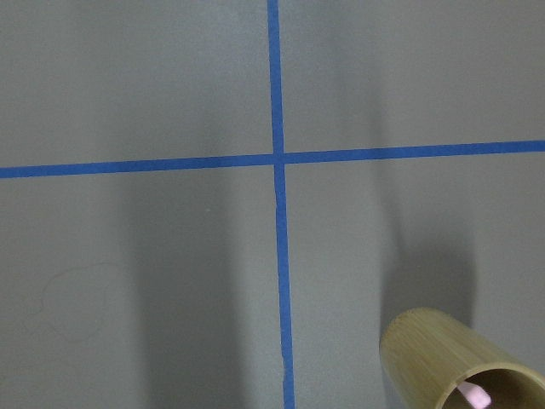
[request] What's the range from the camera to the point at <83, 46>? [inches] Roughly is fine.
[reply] That's 14 inches.
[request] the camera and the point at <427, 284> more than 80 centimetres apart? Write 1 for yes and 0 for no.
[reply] 0
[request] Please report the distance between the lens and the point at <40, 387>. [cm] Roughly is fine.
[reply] Estimated at 37 centimetres.
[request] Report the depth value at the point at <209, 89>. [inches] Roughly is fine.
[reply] It's roughly 14 inches from the lens.
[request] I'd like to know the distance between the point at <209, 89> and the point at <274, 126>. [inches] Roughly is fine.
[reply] Around 3 inches, point to point.
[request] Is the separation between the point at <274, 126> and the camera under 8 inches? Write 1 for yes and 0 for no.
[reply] 0
